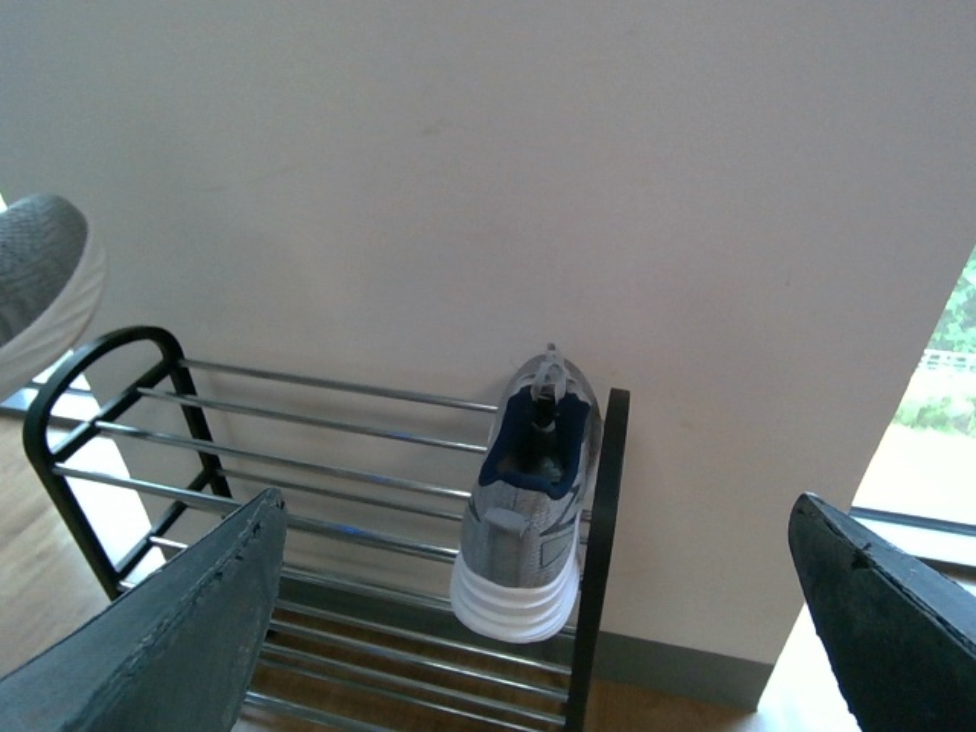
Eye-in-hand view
Prompt: Up-down offset from the TCP line to the grey sneaker @ <516, 565>, per the wrist camera? Roughly is fine.
Response: Just 23 cm down.

Prompt: How much approach distance remains between the fingertips and the grey sneaker @ <516, 565>? Roughly is fine.
Response: Something like 19 cm.

